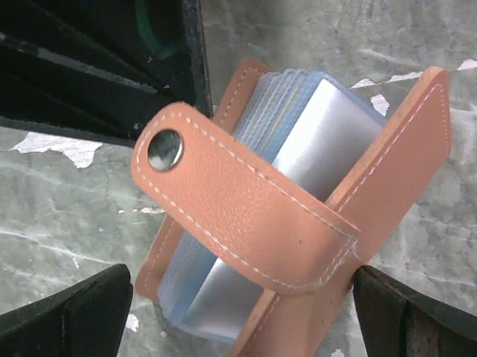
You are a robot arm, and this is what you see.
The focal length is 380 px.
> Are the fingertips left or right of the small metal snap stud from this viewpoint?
right
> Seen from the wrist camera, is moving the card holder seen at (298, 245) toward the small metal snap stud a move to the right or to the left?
left
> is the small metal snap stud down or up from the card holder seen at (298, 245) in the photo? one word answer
up
